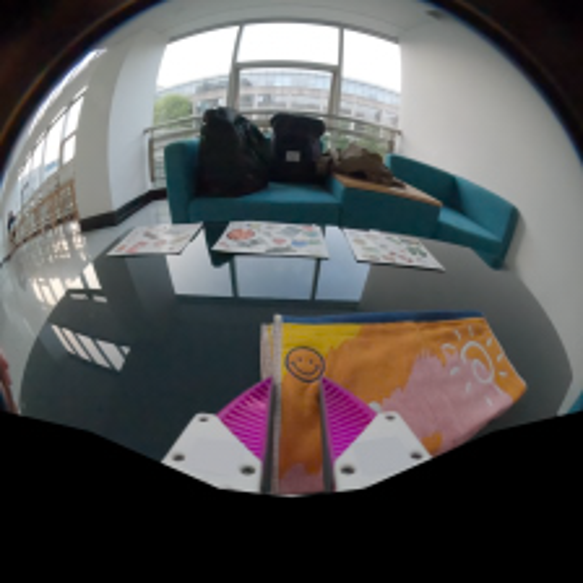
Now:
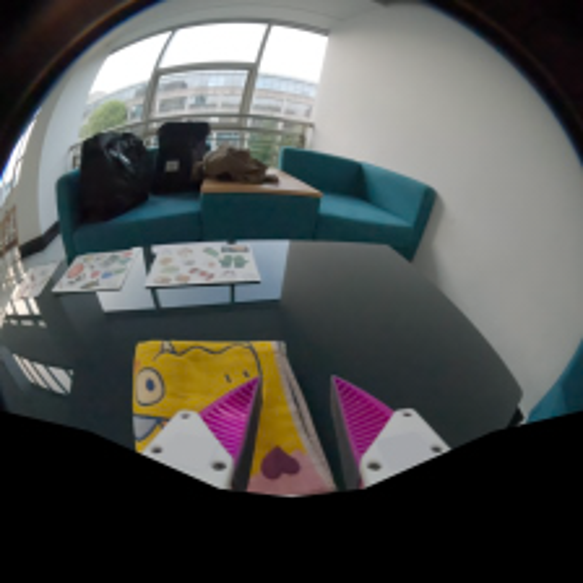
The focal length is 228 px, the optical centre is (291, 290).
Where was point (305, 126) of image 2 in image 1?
[394, 133]
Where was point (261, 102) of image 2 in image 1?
[349, 105]
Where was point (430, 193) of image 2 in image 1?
[515, 213]
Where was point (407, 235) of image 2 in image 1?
[497, 248]
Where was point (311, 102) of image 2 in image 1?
[395, 109]
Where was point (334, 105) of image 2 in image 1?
[420, 115]
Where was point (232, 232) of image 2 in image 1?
[369, 228]
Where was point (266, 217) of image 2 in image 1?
[399, 217]
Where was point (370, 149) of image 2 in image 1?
[461, 163]
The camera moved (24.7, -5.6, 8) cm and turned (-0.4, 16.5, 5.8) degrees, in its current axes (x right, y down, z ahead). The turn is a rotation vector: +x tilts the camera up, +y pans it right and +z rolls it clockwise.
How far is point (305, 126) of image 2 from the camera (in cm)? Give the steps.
Same point in image 1: (394, 133)
Lens distortion: too large to triangulate
Depth by eye ≈ 227.1 cm
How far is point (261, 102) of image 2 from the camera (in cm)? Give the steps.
Same point in image 1: (349, 105)
Lens distortion: too large to triangulate
Depth by eye ≈ 203.5 cm
